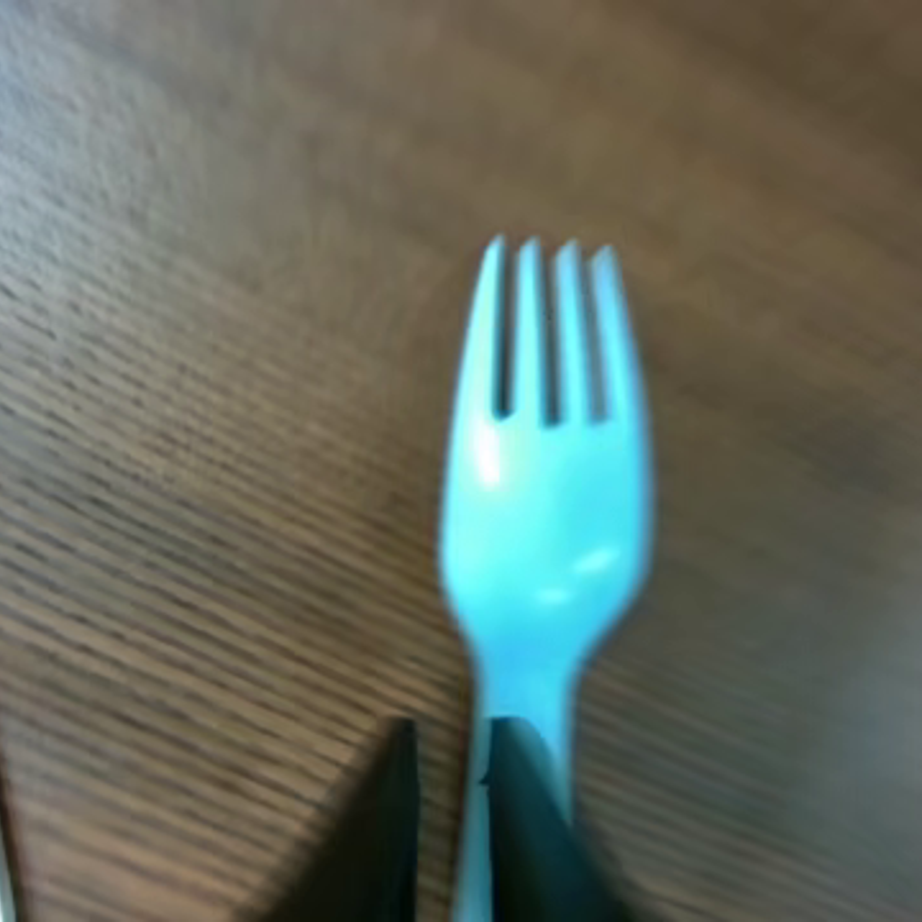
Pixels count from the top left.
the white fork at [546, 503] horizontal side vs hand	right
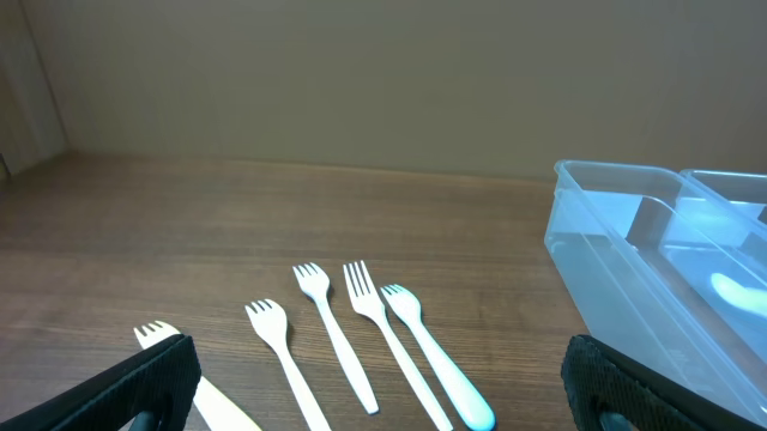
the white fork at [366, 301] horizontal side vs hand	left
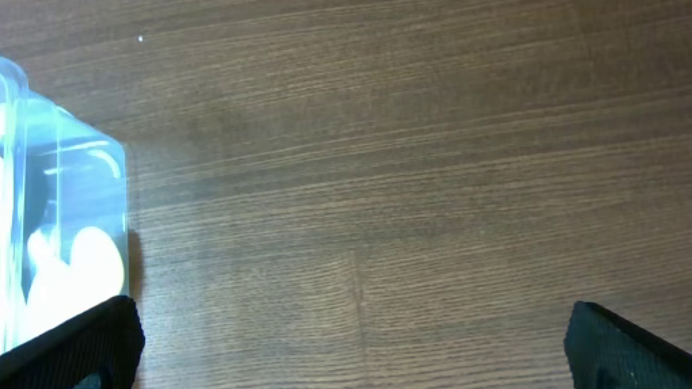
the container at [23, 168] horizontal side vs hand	left
